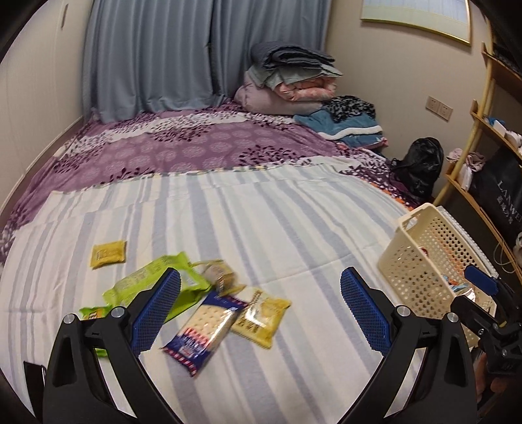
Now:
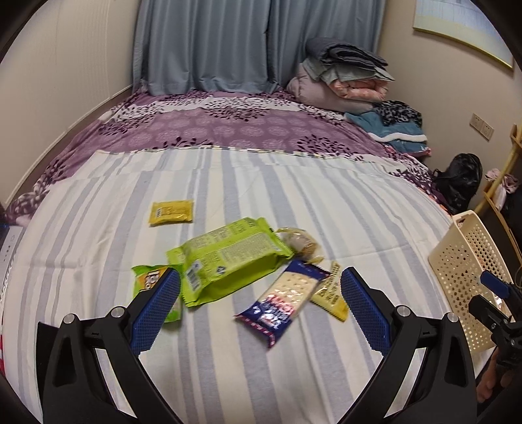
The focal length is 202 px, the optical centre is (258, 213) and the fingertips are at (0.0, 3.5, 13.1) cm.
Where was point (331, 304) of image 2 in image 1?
[252, 332]
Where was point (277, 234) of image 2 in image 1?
[194, 268]
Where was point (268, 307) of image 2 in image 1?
[186, 340]
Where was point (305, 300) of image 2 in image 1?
[222, 331]
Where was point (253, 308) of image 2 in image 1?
[174, 341]
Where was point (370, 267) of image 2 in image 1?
[301, 288]
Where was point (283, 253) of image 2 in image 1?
[199, 287]
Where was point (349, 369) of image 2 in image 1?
[279, 394]
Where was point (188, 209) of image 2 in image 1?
[120, 249]
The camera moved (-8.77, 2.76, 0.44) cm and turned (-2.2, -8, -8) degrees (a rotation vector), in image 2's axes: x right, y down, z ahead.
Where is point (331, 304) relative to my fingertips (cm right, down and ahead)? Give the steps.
Match in image 1: (252, 332)
Lens distortion: too large to triangulate
Depth ≈ 22.2 cm
Right of the camera ≈ 9.1 cm
Down from the camera ≈ 11.3 cm
Offset = (right, down, depth) - fingertips = (9.1, 11.3, 22.2) - (0.0, 3.5, 13.1) = (9.1, 7.8, 9.1) cm
Between the fingers? no
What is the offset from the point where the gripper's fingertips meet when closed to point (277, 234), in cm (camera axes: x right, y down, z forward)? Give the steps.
Match in image 1: (194, 268)
Lens distortion: small
Without the rotation = (194, 268) rotated by (2.2, 8, 8) degrees = (218, 251)
Shift in x = 218 - 277 = -59 px
Pixels from centre = 218 - 258 = -40 px
Depth = (focal length * move right - pixels from centre * move ahead) / shift = (202 * (-8.77) - (-40) * 0.44) / (-59) = (-1771.54 - (-17.6)) / (-59) = -1753.94 / (-59) = 29.7 cm
Right of the camera = (x - centre x) * depth / focal length = (277 - 258) * 29.7 / 202 = 2.8 cm
Down from the camera = (y - centre y) * depth / focal length = (234 - 213) * 29.7 / 202 = 3.1 cm
Offset = (right, down, depth) - fingertips = (2.8, 3.1, 29.7) - (0.0, 3.5, 13.1) = (2.8, -0.4, 16.6) cm
Between the fingers? no
